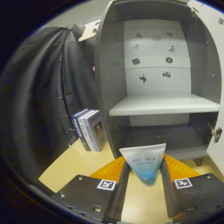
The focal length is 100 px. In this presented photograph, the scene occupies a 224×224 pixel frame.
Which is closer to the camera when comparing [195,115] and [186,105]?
[186,105]

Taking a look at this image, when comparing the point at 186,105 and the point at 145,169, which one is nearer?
the point at 145,169

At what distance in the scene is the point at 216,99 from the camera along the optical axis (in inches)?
7.61

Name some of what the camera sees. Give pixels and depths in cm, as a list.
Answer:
- tube [144, 163]: 10.2 cm
- worktop [81, 158]: 55.3 cm
- pale shelf [163, 105]: 25.9 cm
- cabinet [158, 77]: 45.1 cm

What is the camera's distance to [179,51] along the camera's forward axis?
36.2 centimetres

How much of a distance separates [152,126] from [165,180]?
1.561 feet

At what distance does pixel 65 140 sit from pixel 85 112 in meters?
0.471

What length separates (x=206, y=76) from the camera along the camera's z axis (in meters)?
0.235

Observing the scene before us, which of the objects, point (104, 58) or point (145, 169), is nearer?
point (145, 169)

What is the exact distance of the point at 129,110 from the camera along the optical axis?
0.881ft

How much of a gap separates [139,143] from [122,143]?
0.075m

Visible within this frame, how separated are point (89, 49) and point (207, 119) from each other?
0.914 m

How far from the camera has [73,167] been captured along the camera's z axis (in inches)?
18.83

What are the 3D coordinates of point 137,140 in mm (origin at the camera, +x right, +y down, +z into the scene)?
(108, 144, 423)

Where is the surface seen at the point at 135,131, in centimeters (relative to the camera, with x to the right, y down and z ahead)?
(11.8, 11.3, 50.7)

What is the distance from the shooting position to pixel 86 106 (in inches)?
31.95

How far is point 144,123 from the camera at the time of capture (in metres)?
0.536

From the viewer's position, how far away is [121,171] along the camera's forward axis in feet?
0.307
